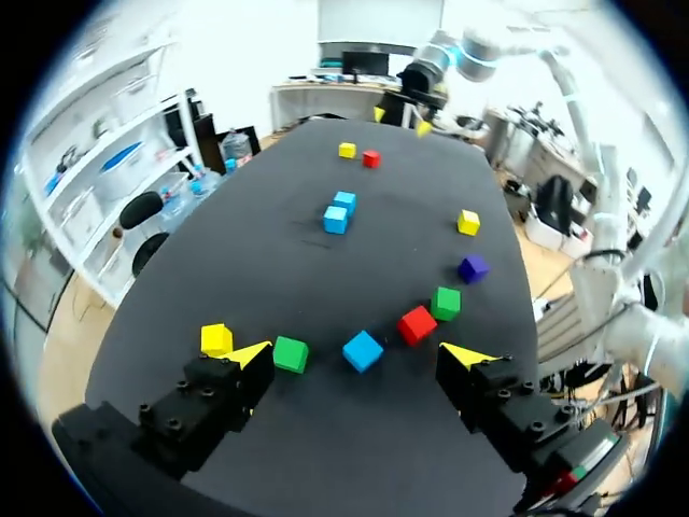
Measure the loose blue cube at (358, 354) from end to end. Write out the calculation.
True span ≈ 3.6 cm
Opposite edges: (349, 364), (374, 339)
Apparent span = √((374 − 349)² + (364 − 339)²) = 35 px
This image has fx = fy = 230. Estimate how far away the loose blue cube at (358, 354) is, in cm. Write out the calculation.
Distance from the camera = focal length × true span / apparent span = 230 × 3.6 / 35 = 23.7 cm
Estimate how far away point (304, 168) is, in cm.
49.9
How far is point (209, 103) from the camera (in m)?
1.493
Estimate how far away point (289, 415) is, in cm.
19.2
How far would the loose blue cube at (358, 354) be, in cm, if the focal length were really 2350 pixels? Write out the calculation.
Distance from the camera = focal length × true span / apparent span = 2350 × 3.6 / 35 = 241.7 cm
